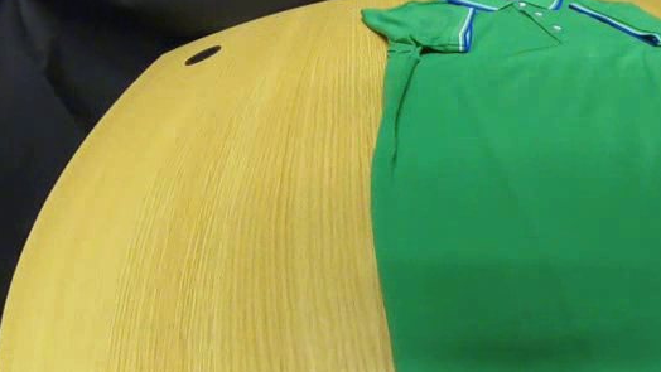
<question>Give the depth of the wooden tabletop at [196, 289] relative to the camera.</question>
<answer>The wooden tabletop at [196, 289] sits about 19.9 centimeters away.</answer>
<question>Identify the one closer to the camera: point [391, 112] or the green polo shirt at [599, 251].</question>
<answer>the green polo shirt at [599, 251]</answer>
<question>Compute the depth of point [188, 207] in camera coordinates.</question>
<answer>Roughly 25.5 centimeters from the viewpoint.</answer>
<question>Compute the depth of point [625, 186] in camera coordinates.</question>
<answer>16.2 centimeters, roughly.</answer>
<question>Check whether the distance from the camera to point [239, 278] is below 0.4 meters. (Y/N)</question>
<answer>Y</answer>
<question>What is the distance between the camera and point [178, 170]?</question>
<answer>About 29.7 centimeters.</answer>
